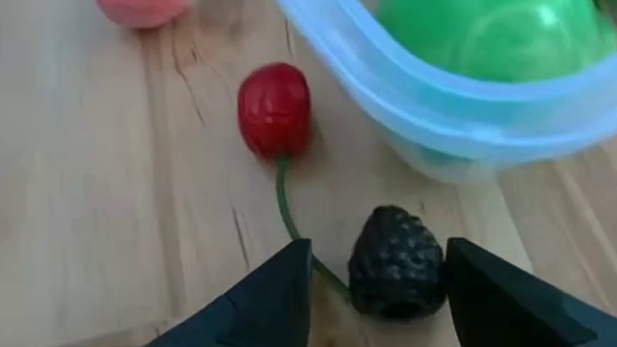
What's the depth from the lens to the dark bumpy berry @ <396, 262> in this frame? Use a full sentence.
Seen from the camera, the dark bumpy berry @ <396, 262> lies at a depth of 101 millimetres.
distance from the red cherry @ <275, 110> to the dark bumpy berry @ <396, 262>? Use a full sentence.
The straight-line distance between the red cherry @ <275, 110> and the dark bumpy berry @ <396, 262> is 50 millimetres.
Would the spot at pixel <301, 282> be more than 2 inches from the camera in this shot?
yes
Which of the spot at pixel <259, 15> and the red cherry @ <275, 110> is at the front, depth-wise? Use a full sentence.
The nearer to the camera, of the spot at pixel <259, 15> and the red cherry @ <275, 110>, is the red cherry @ <275, 110>.
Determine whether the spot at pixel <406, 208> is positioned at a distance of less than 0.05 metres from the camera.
no
